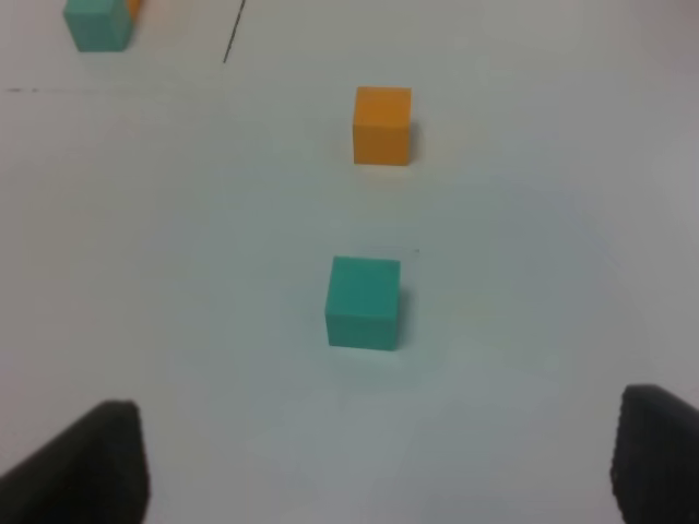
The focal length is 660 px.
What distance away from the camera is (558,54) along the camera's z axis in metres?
0.559

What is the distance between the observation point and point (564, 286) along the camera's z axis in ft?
1.353

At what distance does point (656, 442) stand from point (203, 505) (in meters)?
0.281

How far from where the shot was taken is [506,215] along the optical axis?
45.1 centimetres

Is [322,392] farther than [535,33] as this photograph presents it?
No

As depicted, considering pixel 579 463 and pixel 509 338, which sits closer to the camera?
pixel 579 463

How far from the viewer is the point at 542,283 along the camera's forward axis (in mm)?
415

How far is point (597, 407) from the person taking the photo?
362mm

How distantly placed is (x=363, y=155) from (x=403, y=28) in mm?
176

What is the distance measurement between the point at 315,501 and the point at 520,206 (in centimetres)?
24.1

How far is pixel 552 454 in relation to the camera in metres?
0.347

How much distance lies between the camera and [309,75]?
0.556m

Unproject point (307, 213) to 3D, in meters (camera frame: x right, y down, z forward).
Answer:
(-0.028, -0.037, 0.461)

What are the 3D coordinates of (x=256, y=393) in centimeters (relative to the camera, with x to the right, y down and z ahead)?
(-5.2, 7.3, 37.7)

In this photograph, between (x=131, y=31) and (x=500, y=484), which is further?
(x=131, y=31)

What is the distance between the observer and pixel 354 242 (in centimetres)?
44.3

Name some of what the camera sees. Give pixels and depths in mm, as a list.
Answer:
- orange cube [382, 124]: 455 mm
- teal cube [363, 302]: 370 mm

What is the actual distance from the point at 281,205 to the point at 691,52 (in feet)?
1.211
